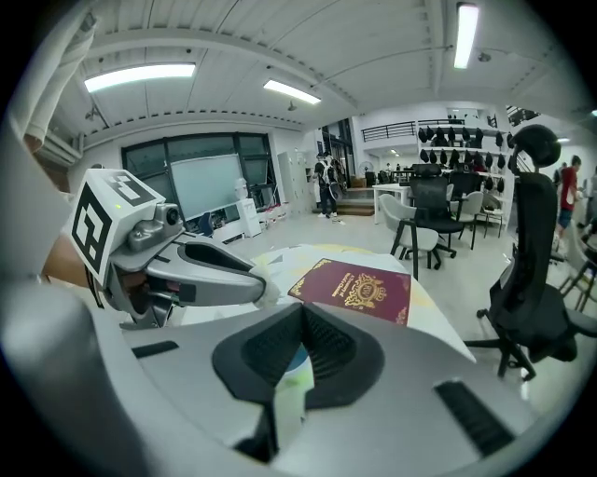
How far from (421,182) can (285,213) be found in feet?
10.093

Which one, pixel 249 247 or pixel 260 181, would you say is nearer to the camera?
pixel 249 247

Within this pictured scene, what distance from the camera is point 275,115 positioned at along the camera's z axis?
3014mm

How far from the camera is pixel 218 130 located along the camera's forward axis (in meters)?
2.567

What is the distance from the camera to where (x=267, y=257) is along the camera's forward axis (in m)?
0.536

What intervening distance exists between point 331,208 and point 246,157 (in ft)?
8.507

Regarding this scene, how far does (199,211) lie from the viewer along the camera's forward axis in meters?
2.723

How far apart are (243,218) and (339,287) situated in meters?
3.054

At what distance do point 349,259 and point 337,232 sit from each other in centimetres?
217.4

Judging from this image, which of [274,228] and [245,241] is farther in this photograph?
[274,228]

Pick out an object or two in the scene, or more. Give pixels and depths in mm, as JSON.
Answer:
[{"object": "passport", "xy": [354, 290], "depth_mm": 253}]

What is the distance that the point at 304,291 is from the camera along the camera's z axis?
10.82 inches

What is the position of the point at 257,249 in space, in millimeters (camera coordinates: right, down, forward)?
(-807, 239, 2432)

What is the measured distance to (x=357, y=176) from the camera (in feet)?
21.459

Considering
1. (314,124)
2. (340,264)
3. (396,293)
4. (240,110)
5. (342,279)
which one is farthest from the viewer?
(314,124)

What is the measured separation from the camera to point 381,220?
2748 mm

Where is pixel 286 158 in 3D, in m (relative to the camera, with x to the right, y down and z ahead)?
(-0.420, -1.969, 3.322)

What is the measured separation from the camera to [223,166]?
2.939 metres
